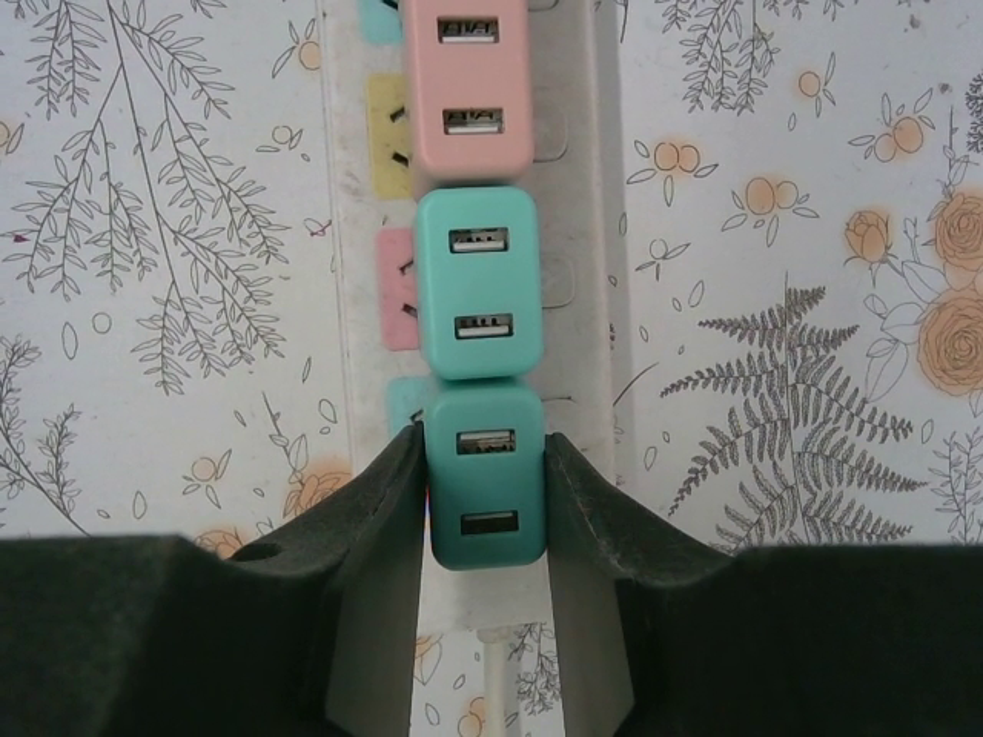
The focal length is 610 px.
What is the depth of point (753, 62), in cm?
20.8
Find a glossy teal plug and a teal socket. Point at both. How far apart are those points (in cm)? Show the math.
Glossy teal plug: pixel (483, 426), depth ≈ 12.8 cm
Teal socket: pixel (479, 303), depth ≈ 12.6 cm
Offset in the image plane ≈ 2.6 cm
Depth offset = 12.8 − 12.6 = 0.2 cm
Total distance = √(offset in the image plane² + depth offset²) = √(2.6² + 0.2²) = 2.6 cm
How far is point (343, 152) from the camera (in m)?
0.164
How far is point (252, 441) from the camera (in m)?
0.197
